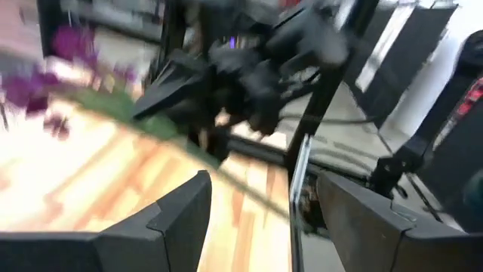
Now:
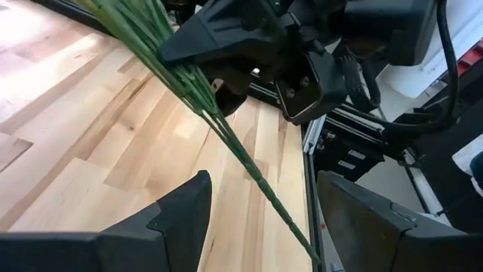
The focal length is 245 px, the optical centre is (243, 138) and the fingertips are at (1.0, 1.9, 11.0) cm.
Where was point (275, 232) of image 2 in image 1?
[259, 269]
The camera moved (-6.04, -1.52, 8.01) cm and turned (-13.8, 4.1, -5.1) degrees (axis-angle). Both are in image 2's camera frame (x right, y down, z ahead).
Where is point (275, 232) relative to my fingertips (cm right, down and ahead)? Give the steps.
In image 1: (259, 269)
Lens distortion: small
Without the rotation = (259, 269) rotated by (13.8, -4.1, 5.1) degrees = (233, 201)
Parallax in x = 233 − 275 = -42 px
Pixels from centre = 233 − 243 = -10 px
Depth = (focal length × move right − pixels from centre × move ahead) ÷ parallax = (245 × (-6.04) − (-10) × 8.01) ÷ (-42) = (-1479.8 − (-80.1)) ÷ (-42) = -1399.7 ÷ (-42) = 33.3 cm
Right of the camera = (x − centre x) × depth ÷ focal length = (275 − 243) × 33.3 ÷ 245 = 4.3 cm
Down from the camera = (y − centre y) × depth ÷ focal length = (232 − 138) × 33.3 ÷ 245 = 12.8 cm
Offset = (right, down, depth) − fingertips = (4.3, 12.8, 33.3) − (1.0, 1.9, 11.0) = (3.3, 10.9, 22.3) cm
Between the fingers? no
